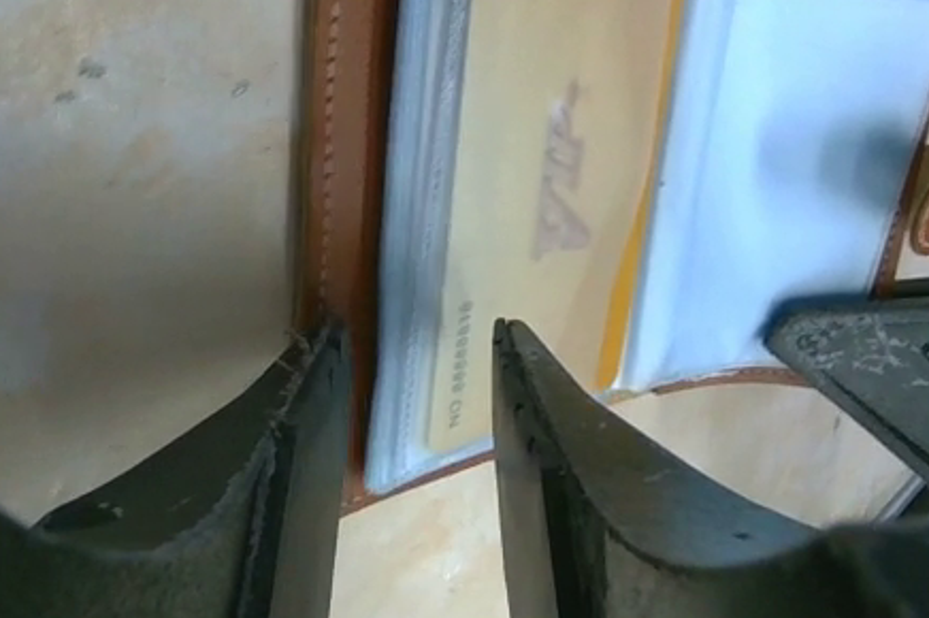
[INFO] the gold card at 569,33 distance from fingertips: 6.0 centimetres
